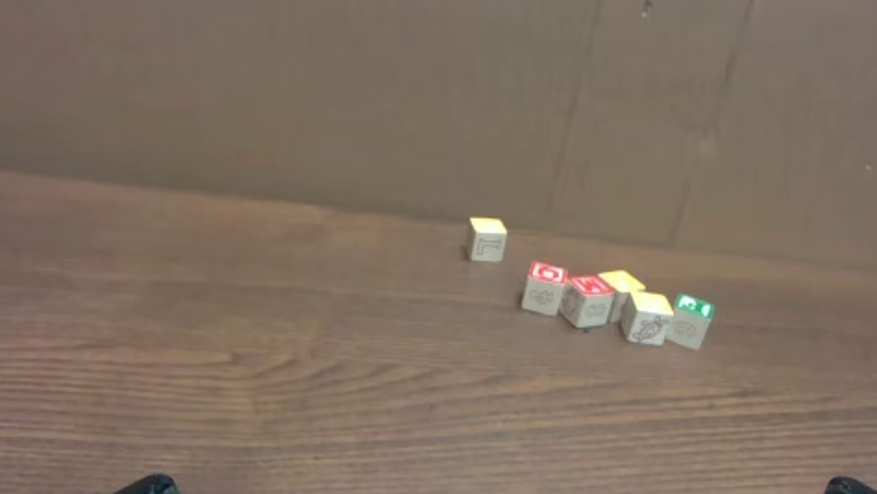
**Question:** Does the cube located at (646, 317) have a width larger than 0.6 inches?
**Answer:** Yes

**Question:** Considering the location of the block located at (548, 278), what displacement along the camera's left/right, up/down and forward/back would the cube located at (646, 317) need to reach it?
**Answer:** Left by 2.9 inches, up by 1.2 inches, forward by 0.4 inches

